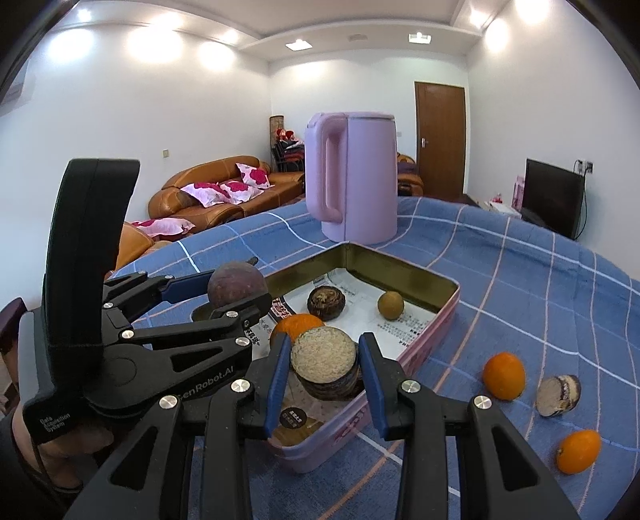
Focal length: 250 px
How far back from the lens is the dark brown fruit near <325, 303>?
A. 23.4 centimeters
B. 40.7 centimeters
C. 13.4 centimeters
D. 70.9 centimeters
A. 23.4 centimeters
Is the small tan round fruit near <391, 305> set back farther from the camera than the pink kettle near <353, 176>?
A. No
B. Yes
A. No
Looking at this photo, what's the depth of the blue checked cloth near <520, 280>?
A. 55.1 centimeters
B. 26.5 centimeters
B. 26.5 centimeters
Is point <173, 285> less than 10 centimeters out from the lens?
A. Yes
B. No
B. No
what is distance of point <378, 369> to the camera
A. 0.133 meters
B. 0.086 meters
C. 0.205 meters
B. 0.086 meters
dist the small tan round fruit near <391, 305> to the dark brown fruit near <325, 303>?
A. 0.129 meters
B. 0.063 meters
B. 0.063 meters
